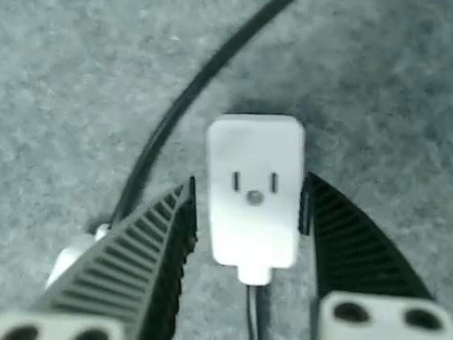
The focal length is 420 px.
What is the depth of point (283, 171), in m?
0.132
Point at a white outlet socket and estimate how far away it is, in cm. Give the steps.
Pixel: (254, 188)
Edge pixels: (256, 115), (256, 285)
Apparent size = 285 − 115 = 170 px
Real size ≈ 5.8 cm
Distance = focal length × real size / apparent size = 420 × 5.8 / 170 = 14.3 cm
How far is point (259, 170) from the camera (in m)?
0.132
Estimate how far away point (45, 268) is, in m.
0.163
